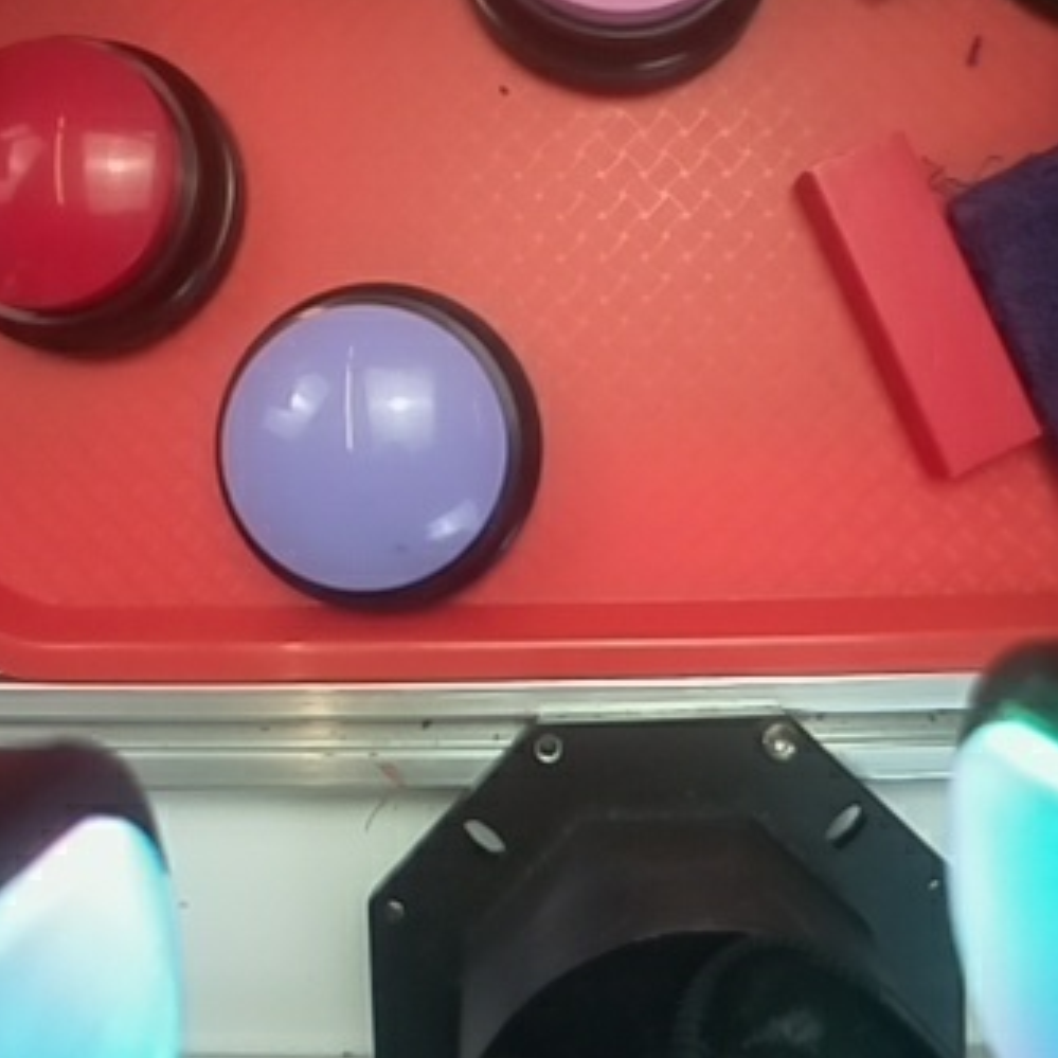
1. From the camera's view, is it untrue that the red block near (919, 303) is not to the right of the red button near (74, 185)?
yes
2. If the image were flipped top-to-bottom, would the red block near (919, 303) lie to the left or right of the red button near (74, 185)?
right
